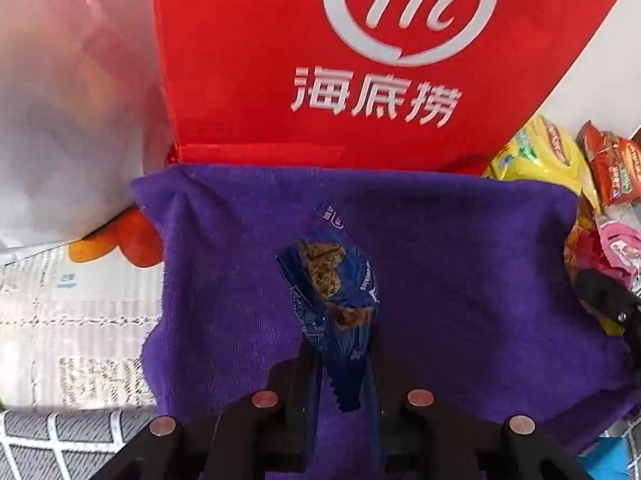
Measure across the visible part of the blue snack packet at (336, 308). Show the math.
Real span ≈ 2.5 cm
Endpoints: (299, 322), (377, 294)
Apparent span = √((377 - 299)² + (322 - 294)²) = 83 px
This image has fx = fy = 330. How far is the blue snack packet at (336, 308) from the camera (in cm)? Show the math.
Distance from the camera = focal length × real span / apparent span = 330 × 2.5 / 83 = 9.9 cm
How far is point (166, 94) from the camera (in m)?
0.139
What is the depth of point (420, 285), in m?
0.215
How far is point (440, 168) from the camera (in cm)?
22.4
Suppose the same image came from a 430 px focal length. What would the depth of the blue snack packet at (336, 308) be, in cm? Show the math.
Distance from the camera = focal length × real span / apparent span = 430 × 2.5 / 83 = 13.0 cm
